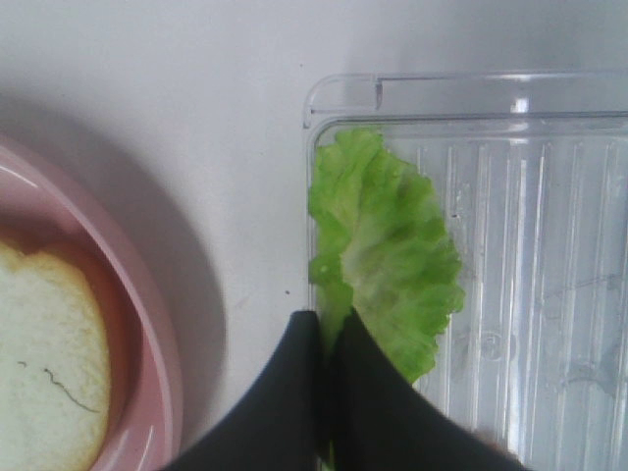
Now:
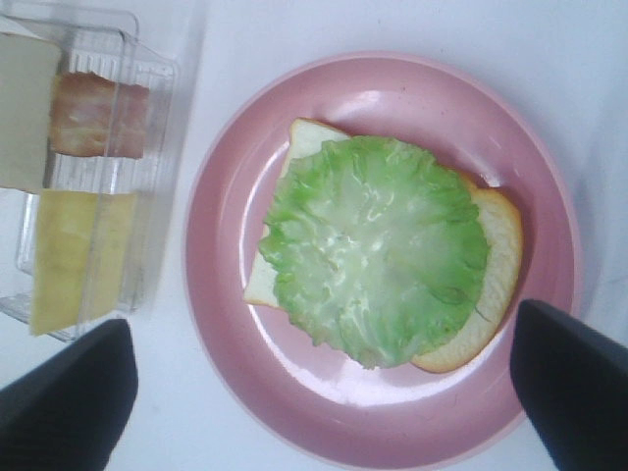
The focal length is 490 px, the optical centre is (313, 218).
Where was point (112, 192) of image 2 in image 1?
out of view
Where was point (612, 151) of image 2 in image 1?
[195, 157]
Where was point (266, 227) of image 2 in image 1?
out of view
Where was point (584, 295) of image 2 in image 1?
[217, 329]
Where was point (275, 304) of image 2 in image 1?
out of view
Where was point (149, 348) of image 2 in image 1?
out of view
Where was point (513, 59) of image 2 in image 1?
[43, 62]
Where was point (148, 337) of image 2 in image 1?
out of view
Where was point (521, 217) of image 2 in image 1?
[103, 270]
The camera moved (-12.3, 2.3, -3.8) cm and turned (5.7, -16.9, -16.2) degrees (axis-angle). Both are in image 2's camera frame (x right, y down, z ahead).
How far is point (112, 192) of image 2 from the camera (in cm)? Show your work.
In image 1: out of view, so can't triangulate
Depth ≈ 29.0 cm
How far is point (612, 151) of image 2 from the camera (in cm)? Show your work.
In image 1: (195, 157)
Lens distortion: small
With the camera's turn undone = (195, 157) rotated by (-5.7, 16.9, 16.2) degrees = (355, 197)
Disparity in x = 355 − 612 = -257 px
Pixels from centre = 355 − 313 = 42 px
Depth = (focal length × move right − pixels from centre × move ahead) / disparity = (490 × (-12.3) − 42 × (-3.8)) / (-257) = (-6027 − (-159.6)) / (-257) = -5867.4 / (-257) = 22.8 cm
